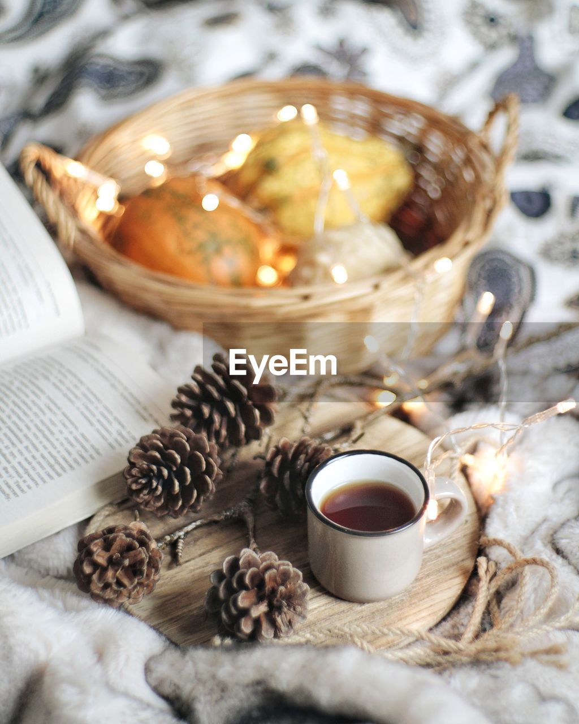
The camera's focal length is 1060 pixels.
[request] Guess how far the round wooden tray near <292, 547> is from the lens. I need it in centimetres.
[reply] I'd estimate 64.5 cm.
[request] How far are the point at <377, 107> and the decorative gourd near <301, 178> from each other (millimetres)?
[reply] 122 mm
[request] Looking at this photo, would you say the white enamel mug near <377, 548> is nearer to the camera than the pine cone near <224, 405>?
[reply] Yep.
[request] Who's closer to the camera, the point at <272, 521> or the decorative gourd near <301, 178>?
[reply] Closer: the point at <272, 521>
